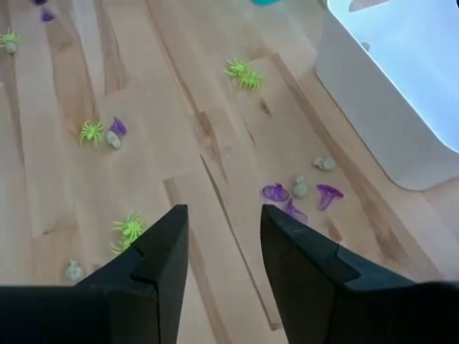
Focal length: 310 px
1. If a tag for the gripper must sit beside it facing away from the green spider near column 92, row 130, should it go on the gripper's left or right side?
Right.
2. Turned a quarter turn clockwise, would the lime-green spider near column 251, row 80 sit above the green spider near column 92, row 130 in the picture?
No.
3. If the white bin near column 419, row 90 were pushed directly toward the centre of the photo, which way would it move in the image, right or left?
Left.
